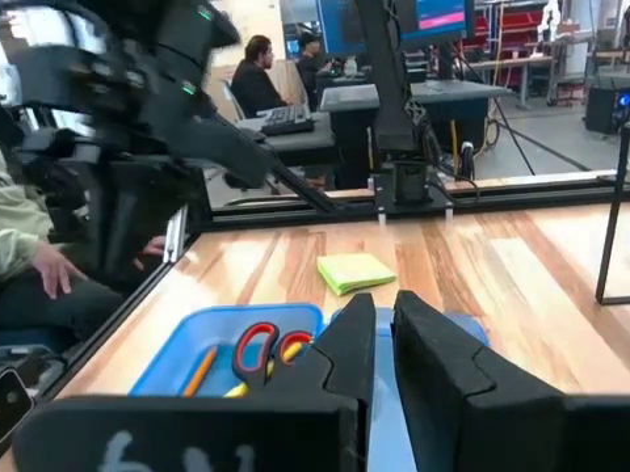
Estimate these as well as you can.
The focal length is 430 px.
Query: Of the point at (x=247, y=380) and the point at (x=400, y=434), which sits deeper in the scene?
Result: the point at (x=247, y=380)
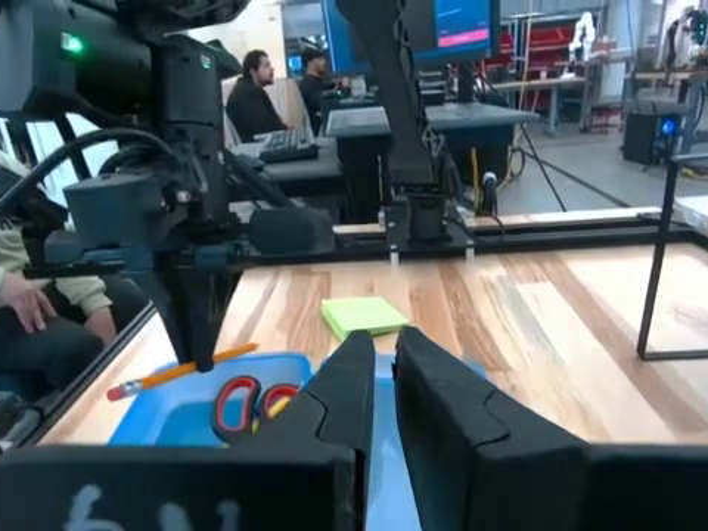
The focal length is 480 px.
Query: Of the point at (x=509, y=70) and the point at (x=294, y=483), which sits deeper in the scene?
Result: the point at (x=509, y=70)
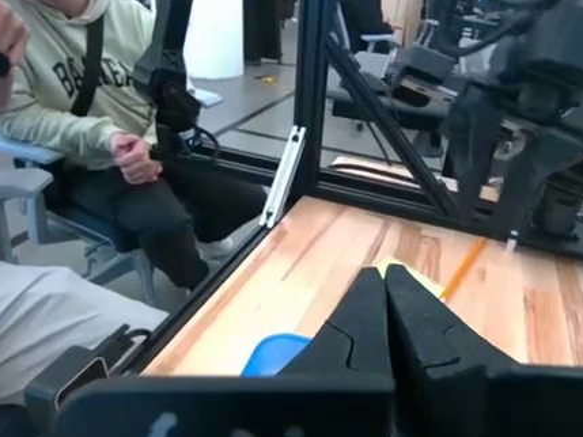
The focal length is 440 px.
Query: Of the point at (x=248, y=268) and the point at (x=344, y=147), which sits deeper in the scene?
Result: the point at (x=344, y=147)
